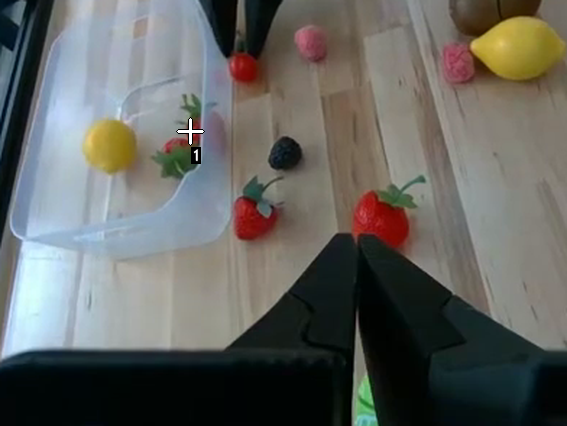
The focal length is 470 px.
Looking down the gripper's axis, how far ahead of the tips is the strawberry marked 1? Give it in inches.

Close to 11.5 inches.

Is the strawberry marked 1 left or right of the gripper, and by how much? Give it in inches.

For the strawberry marked 1: 4.8 inches left.

